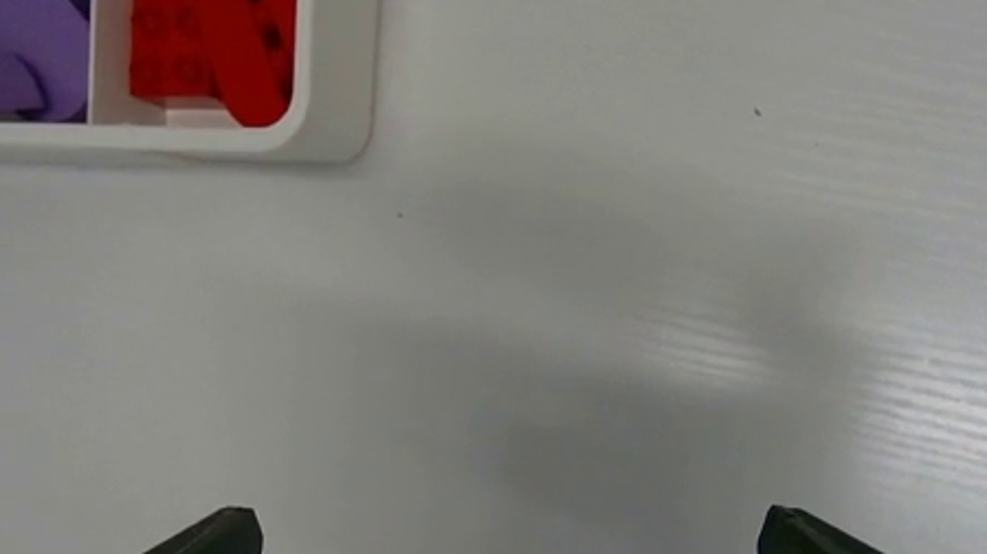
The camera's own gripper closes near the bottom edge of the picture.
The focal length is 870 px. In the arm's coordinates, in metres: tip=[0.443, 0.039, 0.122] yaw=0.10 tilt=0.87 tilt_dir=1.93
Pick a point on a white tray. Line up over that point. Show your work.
White tray: at (324, 128)
Spot straight below the gripper: (630, 461)
Gap right in the image ≈ -0.082 m
Gap up in the image ≈ 0.100 m
Image right, in the arm's axes = (cos(yaw), sin(yaw)) = (cos(0.10), sin(0.10)) = (0.995, 0.100)
Image up, in the arm's axes = (-sin(yaw), cos(yaw)) = (-0.100, 0.995)
Move = gap right · image right + gap up · image up = -0.082 · (0.995, 0.100) + 0.100 · (-0.100, 0.995) = (-0.092, 0.091) m
New position = tip + move = (0.443, 0.039) + (-0.092, 0.091) = (0.351, 0.130) m
Length of the move = √((-0.092)² + 0.091²) = 0.129 m
Lined up to begin with (within 0.02 m)? 0.129 ≥ 0.02, so no
